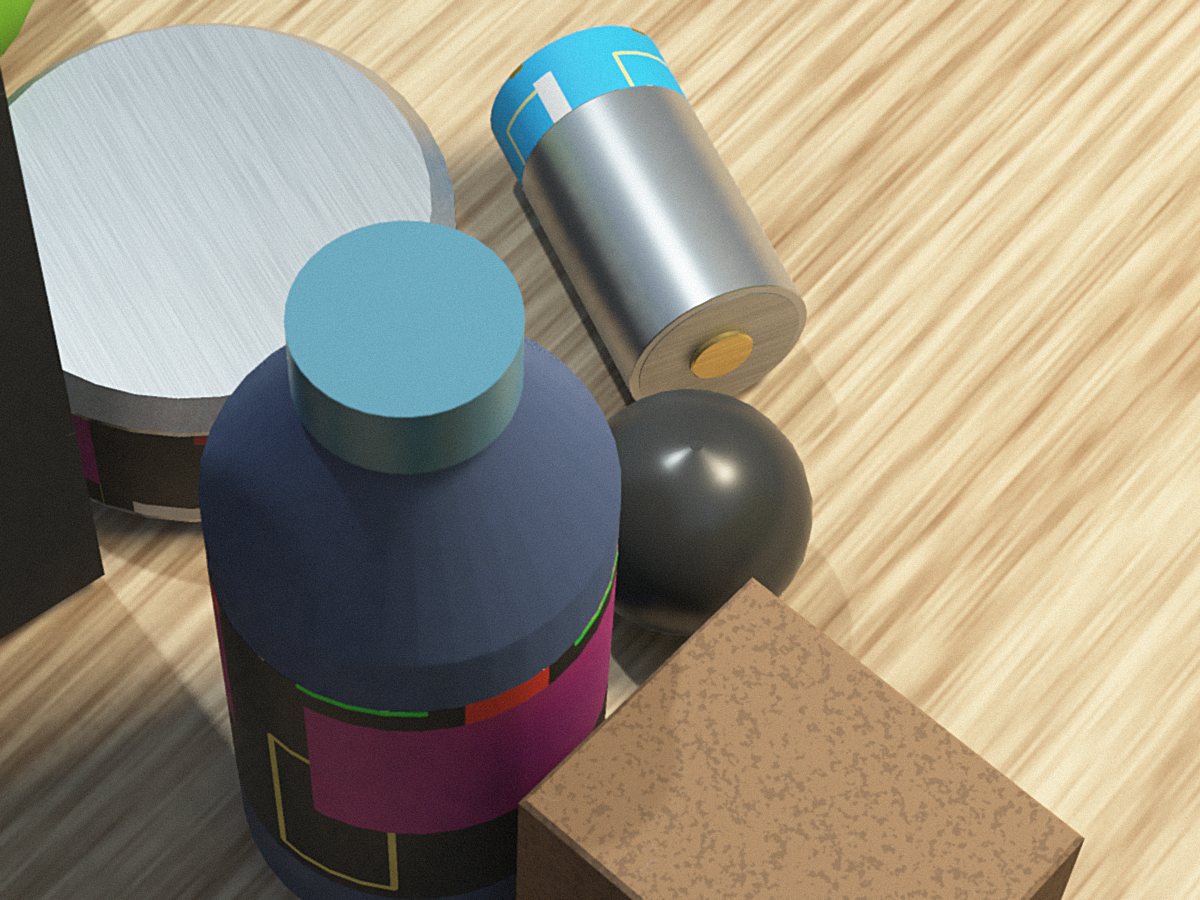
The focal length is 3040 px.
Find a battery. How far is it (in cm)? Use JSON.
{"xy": [646, 215], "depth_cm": 50.6}
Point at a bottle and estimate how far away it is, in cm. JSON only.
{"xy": [407, 570], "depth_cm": 38.9}
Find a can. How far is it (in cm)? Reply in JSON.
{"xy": [197, 224], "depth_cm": 49.8}
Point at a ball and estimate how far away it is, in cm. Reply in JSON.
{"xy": [703, 507], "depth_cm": 46.9}
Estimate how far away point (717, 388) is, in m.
0.52
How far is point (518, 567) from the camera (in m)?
0.39
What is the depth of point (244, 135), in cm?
50.8
